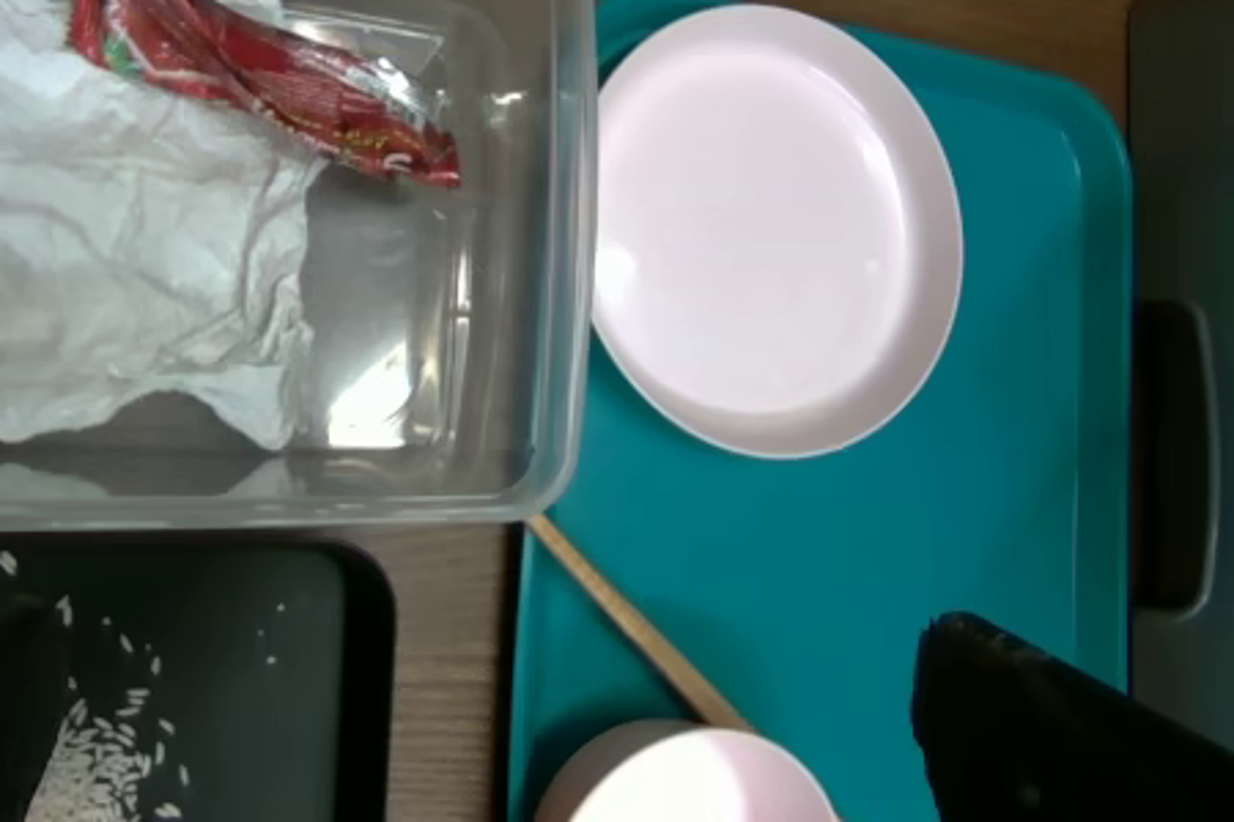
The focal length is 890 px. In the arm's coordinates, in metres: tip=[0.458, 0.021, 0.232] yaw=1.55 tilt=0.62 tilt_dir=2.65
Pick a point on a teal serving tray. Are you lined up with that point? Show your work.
Teal serving tray: at (793, 563)
Going straight down, the gripper lands at: (307, 501)
Error right in the image: about 0.211 m
Error up in the image: about -0.037 m
Image right, in the arm's axes = (cos(yaw), sin(yaw)) = (cos(1.55), sin(1.55)) = (0.021, 1.000)
Image up, in the arm's axes = (-sin(yaw), cos(yaw)) = (-1.000, 0.021)
Move = error right * image right + error up * image up = 0.211 * (0.021, 1.000) + (-0.037) * (-1.000, 0.021) = (0.041, 0.210) m
Goal = tip + move = (0.458, 0.021) + (0.041, 0.210) = (0.499, 0.231) m
Length of the move = sqrt(0.041^2 + 0.210^2) = 0.214 m
Lined up (within 0.02 m)? 0.214 >= 0.02, so no
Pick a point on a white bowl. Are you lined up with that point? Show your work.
White bowl: at (664, 771)
Going straight down, the gripper lands at: (307, 501)
Error right in the image: about 0.131 m
Error up in the image: about -0.100 m
Image right, in the arm's axes = (cos(yaw), sin(yaw)) = (cos(1.55), sin(1.55)) = (0.021, 1.000)
Image up, in the arm's axes = (-sin(yaw), cos(yaw)) = (-1.000, 0.021)
Move = error right * image right + error up * image up = 0.131 * (0.021, 1.000) + (-0.100) * (-1.000, 0.021) = (0.103, 0.129) m
Goal = tip + move = (0.458, 0.021) + (0.103, 0.129) = (0.561, 0.150) m
Length of the move = sqrt(0.103^2 + 0.129^2) = 0.165 m
Lined up (within 0.02 m)? 0.165 >= 0.02, so no
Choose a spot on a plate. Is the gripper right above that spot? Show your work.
Plate: at (780, 247)
Going straight down, the gripper lands at: (307, 501)
Error right in the image: about 0.204 m
Error up in the image: about 0.098 m
Image right, in the arm's axes = (cos(yaw), sin(yaw)) = (cos(1.55), sin(1.55)) = (0.021, 1.000)
Image up, in the arm's axes = (-sin(yaw), cos(yaw)) = (-1.000, 0.021)
Move = error right * image right + error up * image up = 0.204 * (0.021, 1.000) + 0.098 * (-1.000, 0.021) = (-0.094, 0.206) m
Goal = tip + move = (0.458, 0.021) + (-0.094, 0.206) = (0.364, 0.227) m
Length of the move = sqrt((-0.094)^2 + 0.206^2) = 0.226 m
Lined up (within 0.02 m)? 0.226 >= 0.02, so no
